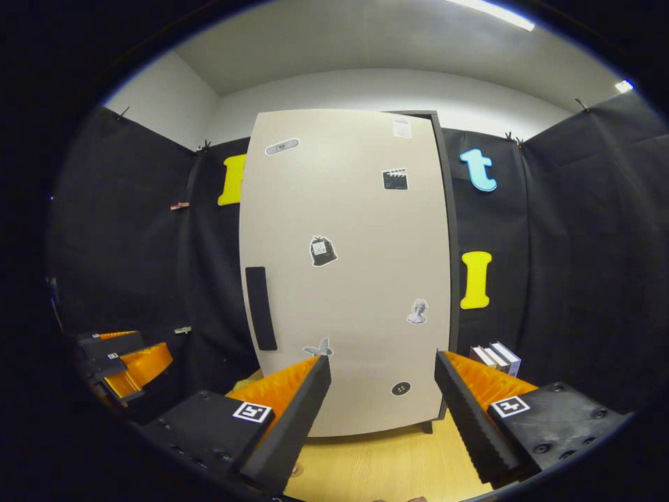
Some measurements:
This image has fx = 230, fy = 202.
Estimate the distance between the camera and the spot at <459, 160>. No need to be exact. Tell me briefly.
Somewhere near 80 centimetres.
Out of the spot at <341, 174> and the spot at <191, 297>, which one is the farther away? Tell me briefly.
The spot at <191, 297> is further.
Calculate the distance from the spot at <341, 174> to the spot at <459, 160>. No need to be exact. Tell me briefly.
Roughly 80 centimetres.
